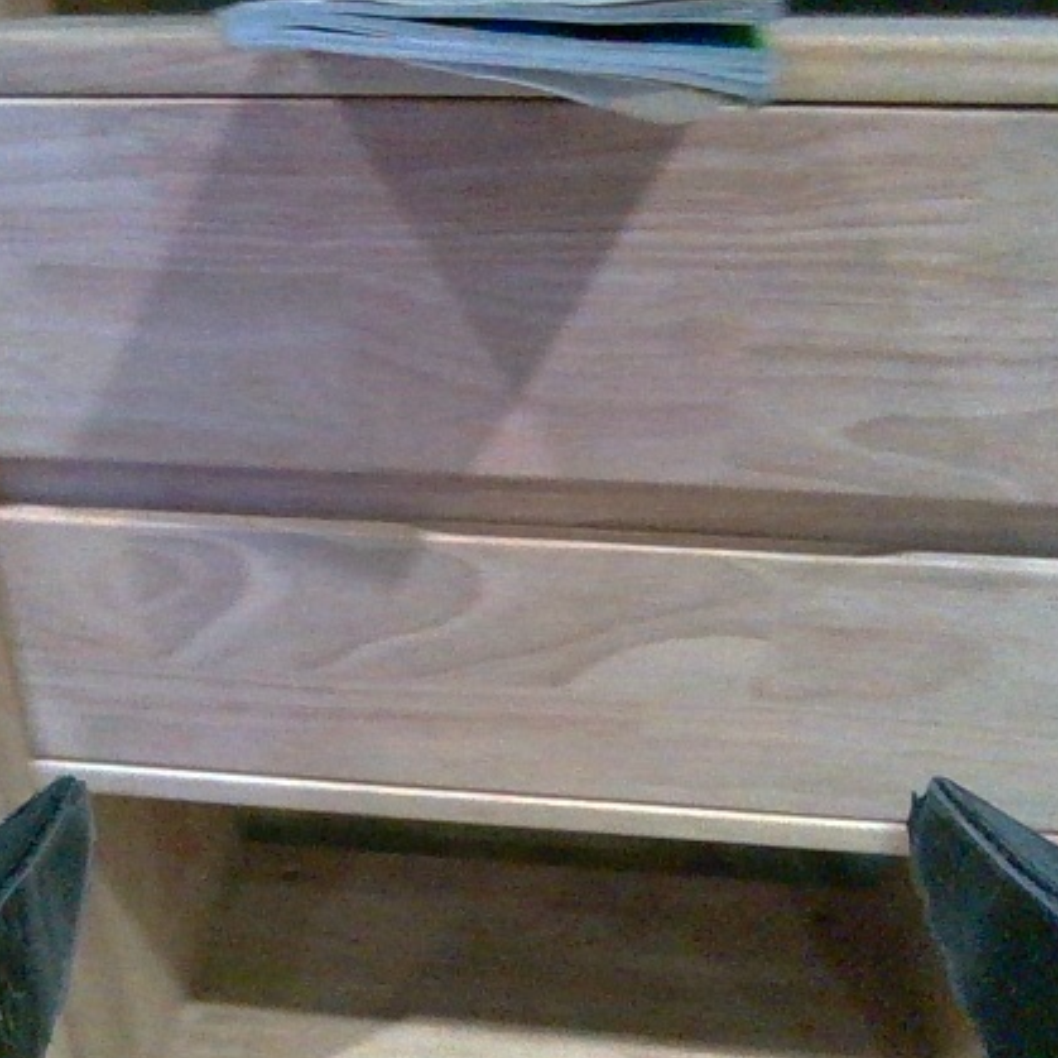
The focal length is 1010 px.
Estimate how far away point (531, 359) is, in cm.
36.7
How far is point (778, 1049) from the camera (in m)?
0.736
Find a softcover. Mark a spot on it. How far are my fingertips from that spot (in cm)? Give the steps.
Where the fingertips would meet: at (490, 815), depth ≈ 10.0 cm
Softcover: at (544, 36), depth ≈ 28.0 cm
Ahead = object depth − fingertip depth = 28.0 − 10.0 = 18.0 cm
Right of the fingertips ≈ 2.9 cm
Down from the fingertips ≈ -17.8 cm
Straight-line distance = √(ahead² + right² + down²) = √(18.0² + 2.9² + (-17.8)²) = 25.5 cm
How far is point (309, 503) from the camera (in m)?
0.418
